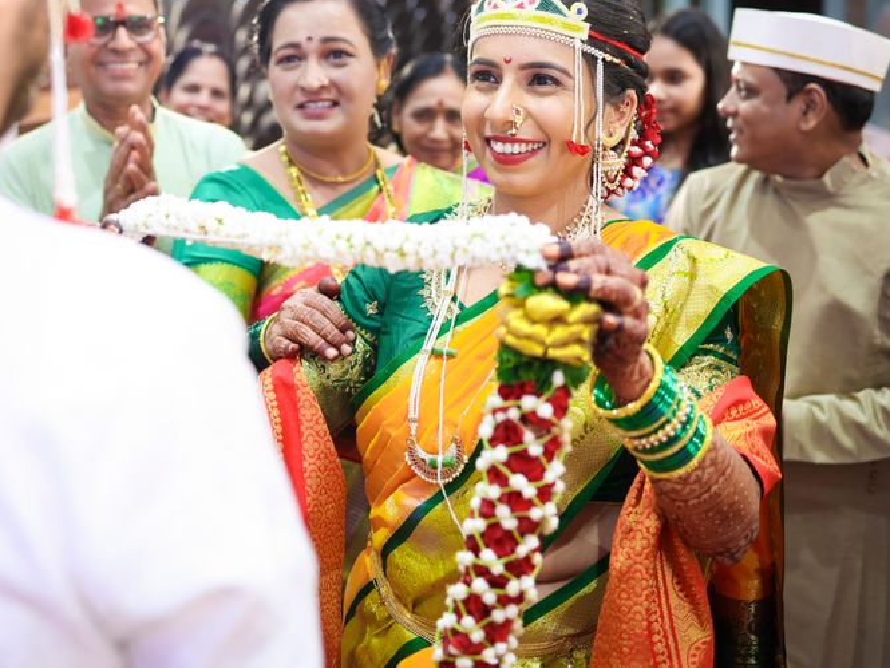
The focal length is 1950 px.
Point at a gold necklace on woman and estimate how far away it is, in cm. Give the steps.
Pixel: (353, 177)
Edges: (285, 174), (395, 198)
Size in pixels = sqrt((395 - 285)^2 + (198 - 174)^2) = 113 px
Physical size: about 15.7 cm
Distance from the camera = focal length * physical size / size in pixels = 1950 * 15.7 / 113 = 270.9 cm
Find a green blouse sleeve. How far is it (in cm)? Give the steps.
Pixel: (221, 259)
Edges: (213, 173), (245, 321)
Size in pixels = sqrt((245 - 213)^2 + (321 - 173)^2) = 151 px
Physical size: about 19.9 cm
Distance from the camera = focal length * physical size / size in pixels = 1950 * 19.9 / 151 = 257.0 cm
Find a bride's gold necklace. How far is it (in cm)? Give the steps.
Pixel: (443, 348)
Edges: (411, 469), (588, 196)
Size in pixels = sqrt((588 - 411)^2 + (469 - 196)^2) = 325 px
Physical size: about 33.7 cm
Distance from the camera = focal length * physical size / size in pixels = 1950 * 33.7 / 325 = 202.2 cm
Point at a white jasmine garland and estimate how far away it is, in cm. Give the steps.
Pixel: (341, 234)
Edges: (113, 218), (546, 242)
Size in pixels = sqrt((546 - 113)^2 + (242 - 218)^2) = 434 px
Physical size: about 38.8 cm
Distance from the camera = focal length * physical size / size in pixels = 1950 * 38.8 / 434 = 174.3 cm
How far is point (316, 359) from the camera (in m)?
2.116
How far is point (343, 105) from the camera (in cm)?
273.0
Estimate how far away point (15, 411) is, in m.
1.349
